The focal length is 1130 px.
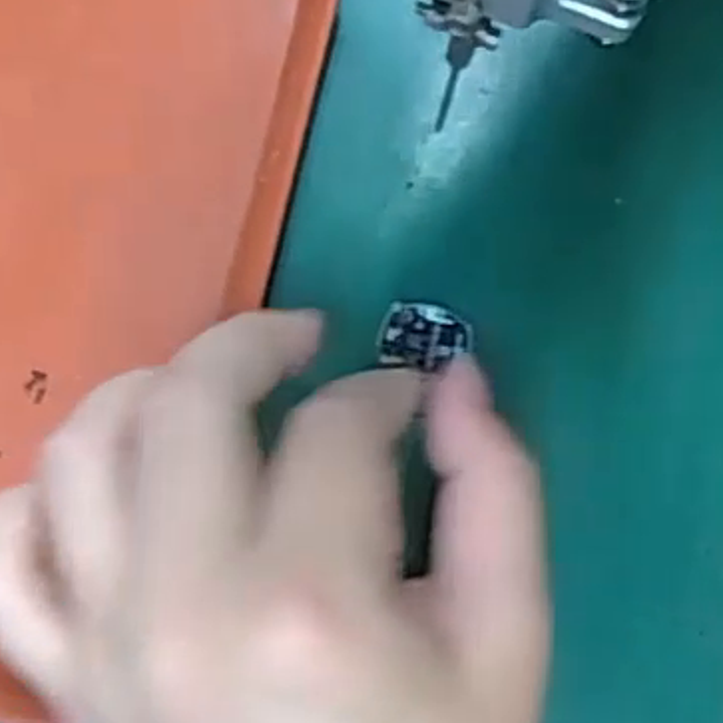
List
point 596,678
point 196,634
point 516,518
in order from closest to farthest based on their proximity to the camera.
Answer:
point 196,634
point 516,518
point 596,678

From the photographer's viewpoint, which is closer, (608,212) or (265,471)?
(265,471)

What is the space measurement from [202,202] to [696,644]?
180mm

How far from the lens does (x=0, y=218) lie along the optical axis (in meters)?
0.314

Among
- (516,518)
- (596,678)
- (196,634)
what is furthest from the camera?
(596,678)

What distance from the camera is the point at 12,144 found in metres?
0.320

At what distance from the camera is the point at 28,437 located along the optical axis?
30.2 centimetres

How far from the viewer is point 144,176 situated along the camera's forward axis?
0.318m

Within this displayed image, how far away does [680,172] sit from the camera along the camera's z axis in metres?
0.323

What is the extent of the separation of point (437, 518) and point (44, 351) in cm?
12.8

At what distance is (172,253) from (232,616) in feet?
0.467

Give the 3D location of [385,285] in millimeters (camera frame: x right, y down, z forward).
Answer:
(7, -21, 320)

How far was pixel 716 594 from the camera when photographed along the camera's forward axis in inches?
12.15

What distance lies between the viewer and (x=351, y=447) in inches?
8.63

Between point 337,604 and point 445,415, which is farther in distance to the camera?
point 445,415

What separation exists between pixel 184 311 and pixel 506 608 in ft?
0.434

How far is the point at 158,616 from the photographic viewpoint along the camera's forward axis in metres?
0.204

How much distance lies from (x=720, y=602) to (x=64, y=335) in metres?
0.192

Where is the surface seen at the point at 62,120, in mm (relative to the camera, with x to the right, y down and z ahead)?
(-86, -69, 322)

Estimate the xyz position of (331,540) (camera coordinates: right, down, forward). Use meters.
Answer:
(-0.006, 0.033, 0.204)

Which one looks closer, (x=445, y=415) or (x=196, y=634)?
(x=196, y=634)

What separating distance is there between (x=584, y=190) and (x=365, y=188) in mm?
62

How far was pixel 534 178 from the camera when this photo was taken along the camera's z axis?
32.6 centimetres
